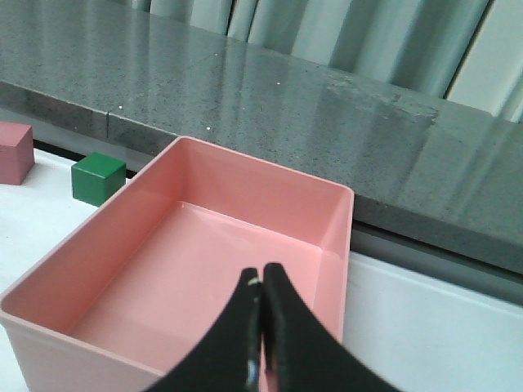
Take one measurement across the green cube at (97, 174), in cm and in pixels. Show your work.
Real span ≈ 6.5 cm
Opposite edges: (89, 202), (104, 155)
Span in the image = sqrt((104 - 89)^2 + (202 - 155)^2) = 49 px
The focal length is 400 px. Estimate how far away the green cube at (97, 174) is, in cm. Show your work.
Depth = focal length * real span / span in the image = 400 * 6.5 / 49 = 53.1 cm
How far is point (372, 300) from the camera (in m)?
0.490
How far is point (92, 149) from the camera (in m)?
0.581
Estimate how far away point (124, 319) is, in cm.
38.9
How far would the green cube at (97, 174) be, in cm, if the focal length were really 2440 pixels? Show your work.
Depth = focal length * real span / span in the image = 2440 * 6.5 / 49 = 323.7 cm
